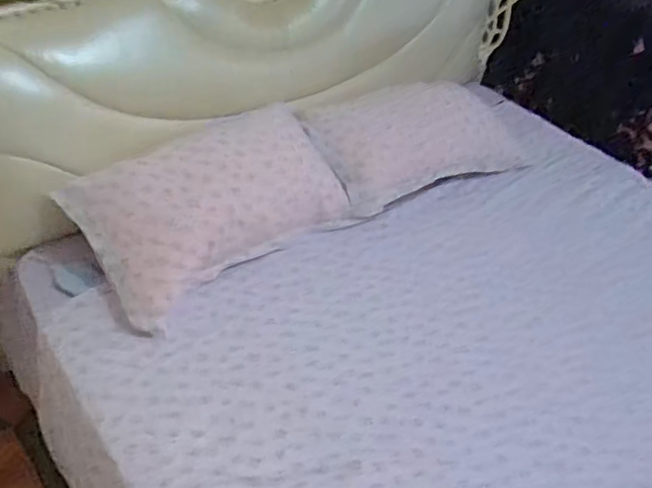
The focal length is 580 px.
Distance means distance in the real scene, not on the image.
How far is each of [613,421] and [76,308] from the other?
1162 millimetres

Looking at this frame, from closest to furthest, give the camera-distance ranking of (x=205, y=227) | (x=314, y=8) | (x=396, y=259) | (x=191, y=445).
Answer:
(x=191, y=445) → (x=205, y=227) → (x=396, y=259) → (x=314, y=8)

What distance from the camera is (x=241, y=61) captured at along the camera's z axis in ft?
5.438

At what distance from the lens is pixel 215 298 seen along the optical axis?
132.0cm

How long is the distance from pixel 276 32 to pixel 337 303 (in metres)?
0.842

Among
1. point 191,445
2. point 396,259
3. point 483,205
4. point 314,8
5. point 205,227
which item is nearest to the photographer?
point 191,445

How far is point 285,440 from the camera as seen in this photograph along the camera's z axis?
3.706ft

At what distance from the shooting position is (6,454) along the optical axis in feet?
4.799

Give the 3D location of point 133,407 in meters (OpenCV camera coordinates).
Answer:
(-0.382, 0.325, 1.136)

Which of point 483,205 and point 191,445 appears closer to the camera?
point 191,445

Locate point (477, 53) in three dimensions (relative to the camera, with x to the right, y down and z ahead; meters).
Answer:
(0.587, -0.745, 2.305)

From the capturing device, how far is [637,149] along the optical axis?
2627 mm

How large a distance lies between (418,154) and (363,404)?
2.548 ft

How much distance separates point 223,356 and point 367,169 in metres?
0.719

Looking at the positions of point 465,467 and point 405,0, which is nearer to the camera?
point 465,467

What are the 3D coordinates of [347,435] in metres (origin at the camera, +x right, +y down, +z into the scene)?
(0.042, 0.380, 1.157)

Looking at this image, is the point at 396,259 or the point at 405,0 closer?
the point at 396,259

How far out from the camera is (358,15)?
6.044 ft

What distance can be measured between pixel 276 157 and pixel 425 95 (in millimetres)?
672

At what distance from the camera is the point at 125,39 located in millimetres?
1439

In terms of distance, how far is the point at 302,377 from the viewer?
4.038 feet

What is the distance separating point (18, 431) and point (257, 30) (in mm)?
1267

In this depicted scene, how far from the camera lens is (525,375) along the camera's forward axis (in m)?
1.298
